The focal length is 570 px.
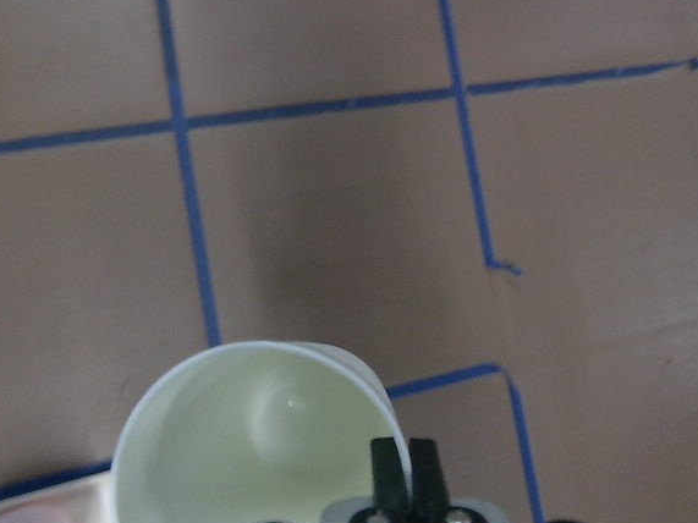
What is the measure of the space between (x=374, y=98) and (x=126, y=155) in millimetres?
209

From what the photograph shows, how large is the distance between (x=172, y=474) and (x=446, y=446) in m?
0.319

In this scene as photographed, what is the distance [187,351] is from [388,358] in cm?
16.0

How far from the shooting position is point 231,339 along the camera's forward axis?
1.464ft

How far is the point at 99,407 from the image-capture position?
0.426 meters

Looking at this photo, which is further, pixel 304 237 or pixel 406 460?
pixel 304 237

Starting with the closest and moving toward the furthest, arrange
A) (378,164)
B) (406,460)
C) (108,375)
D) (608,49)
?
(406,460), (108,375), (378,164), (608,49)

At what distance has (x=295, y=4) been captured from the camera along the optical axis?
0.487m

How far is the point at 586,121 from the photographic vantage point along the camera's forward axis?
53.3cm

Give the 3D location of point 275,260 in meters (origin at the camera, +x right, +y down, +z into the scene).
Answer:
(-0.059, 0.000, 0.460)

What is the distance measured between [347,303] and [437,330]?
0.081m

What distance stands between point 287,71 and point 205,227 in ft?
0.488

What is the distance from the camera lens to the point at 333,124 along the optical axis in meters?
0.483

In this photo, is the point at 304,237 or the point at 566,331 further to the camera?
the point at 566,331

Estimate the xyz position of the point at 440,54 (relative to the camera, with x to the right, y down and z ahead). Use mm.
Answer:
(82, -185, 508)

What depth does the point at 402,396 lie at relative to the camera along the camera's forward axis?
466 millimetres

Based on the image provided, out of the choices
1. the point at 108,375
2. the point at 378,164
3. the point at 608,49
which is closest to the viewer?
the point at 108,375

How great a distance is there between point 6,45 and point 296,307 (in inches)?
11.71

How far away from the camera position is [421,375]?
47.1 cm

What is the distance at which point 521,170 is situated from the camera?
513mm

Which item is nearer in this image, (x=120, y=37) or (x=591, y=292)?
(x=120, y=37)

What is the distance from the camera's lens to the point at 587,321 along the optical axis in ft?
1.674

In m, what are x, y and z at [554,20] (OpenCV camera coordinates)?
(0.195, -0.229, 0.534)
